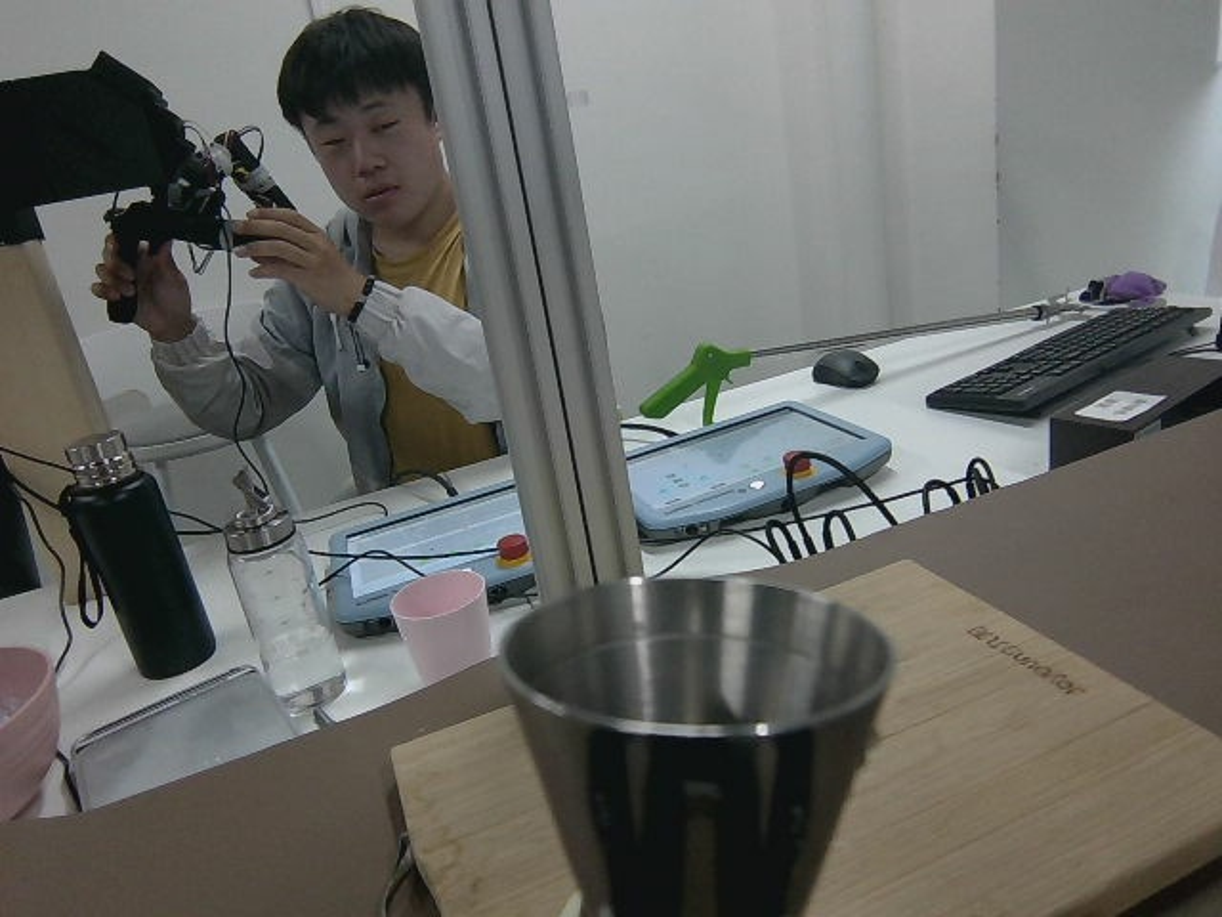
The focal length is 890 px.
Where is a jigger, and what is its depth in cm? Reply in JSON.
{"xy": [690, 734], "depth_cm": 16.2}
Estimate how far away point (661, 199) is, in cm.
259.2
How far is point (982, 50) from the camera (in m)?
2.08
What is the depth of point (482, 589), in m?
0.70
